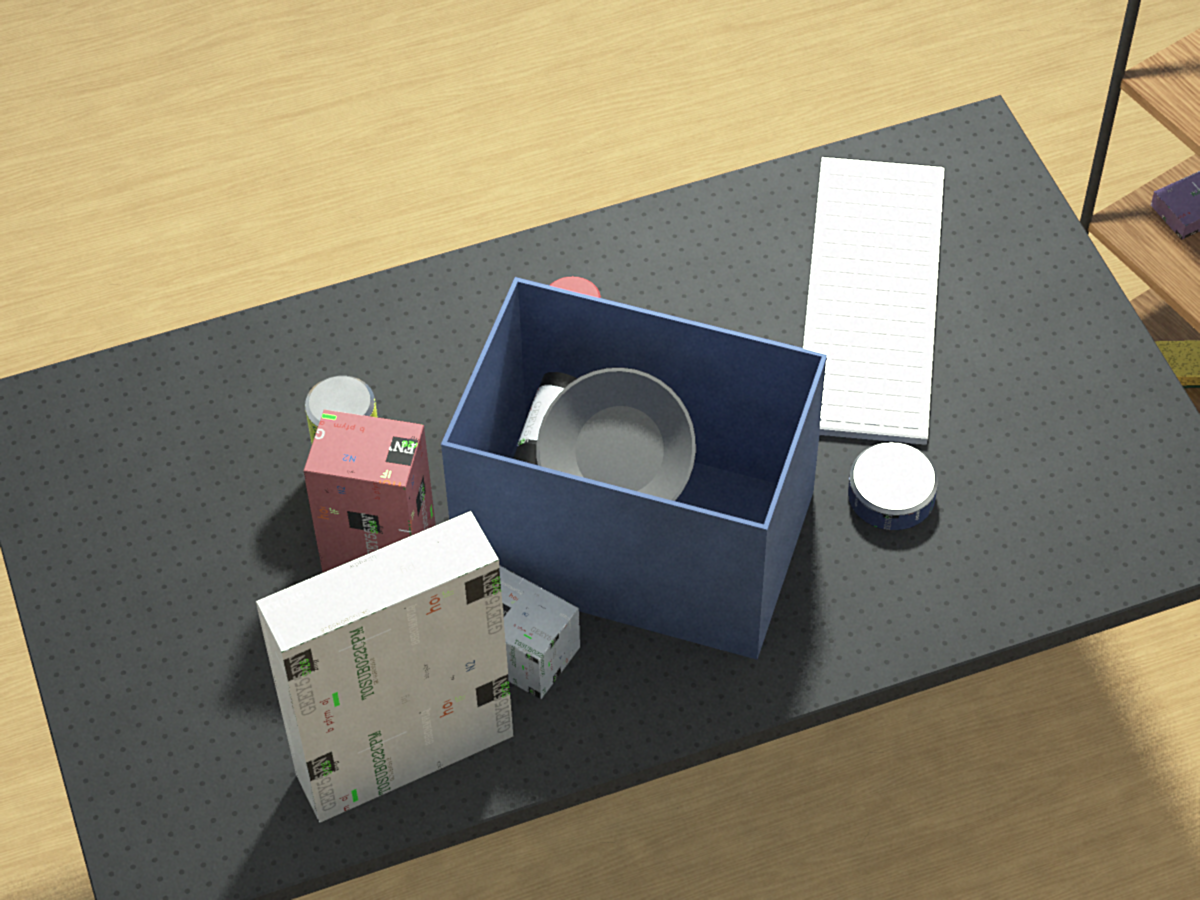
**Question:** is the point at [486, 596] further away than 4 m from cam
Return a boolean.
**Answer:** False

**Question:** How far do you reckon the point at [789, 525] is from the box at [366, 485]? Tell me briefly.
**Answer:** 0.39 m or so.

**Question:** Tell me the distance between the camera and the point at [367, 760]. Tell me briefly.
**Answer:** It's roughly 2.22 m from the lens.

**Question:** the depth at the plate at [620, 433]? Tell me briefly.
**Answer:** Around 2.34 m.

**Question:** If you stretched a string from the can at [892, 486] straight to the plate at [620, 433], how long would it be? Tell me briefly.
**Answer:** Around 0.28 m, point to point.

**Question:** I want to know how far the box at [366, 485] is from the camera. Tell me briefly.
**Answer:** Roughly 2.28 m from the viewpoint.

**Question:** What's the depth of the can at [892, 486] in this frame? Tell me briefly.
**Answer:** That's 2.43 m.

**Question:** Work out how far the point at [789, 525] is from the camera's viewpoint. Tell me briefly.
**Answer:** Maybe 2.34 m.

